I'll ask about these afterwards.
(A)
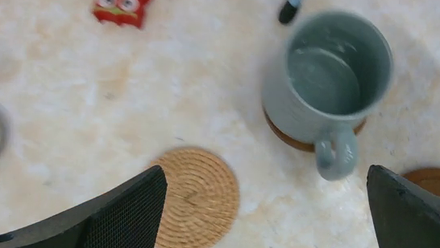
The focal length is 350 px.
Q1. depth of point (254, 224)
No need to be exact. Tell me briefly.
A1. Maybe 0.33 m.

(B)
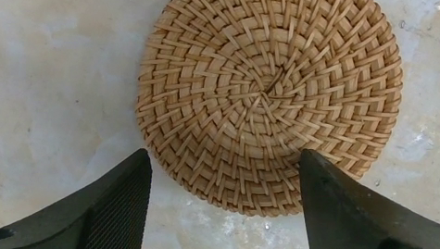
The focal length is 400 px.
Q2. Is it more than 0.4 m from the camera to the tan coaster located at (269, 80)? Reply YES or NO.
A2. NO

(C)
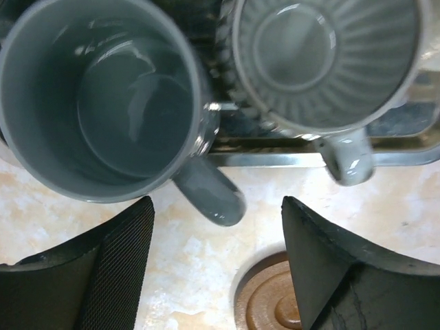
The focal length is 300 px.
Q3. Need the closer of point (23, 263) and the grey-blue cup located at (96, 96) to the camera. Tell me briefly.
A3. Point (23, 263) sits closer.

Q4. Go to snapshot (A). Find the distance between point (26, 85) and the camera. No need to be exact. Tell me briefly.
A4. 0.38 m from the camera.

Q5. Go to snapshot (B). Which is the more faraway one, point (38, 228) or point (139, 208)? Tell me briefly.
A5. Probably point (139, 208).

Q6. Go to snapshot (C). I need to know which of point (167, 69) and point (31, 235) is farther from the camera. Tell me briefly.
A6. Point (31, 235), by depth.

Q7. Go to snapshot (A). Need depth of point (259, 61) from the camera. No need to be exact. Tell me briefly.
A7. The depth is 0.37 m.

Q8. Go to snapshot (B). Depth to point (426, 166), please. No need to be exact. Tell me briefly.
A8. I'd say 0.16 m.

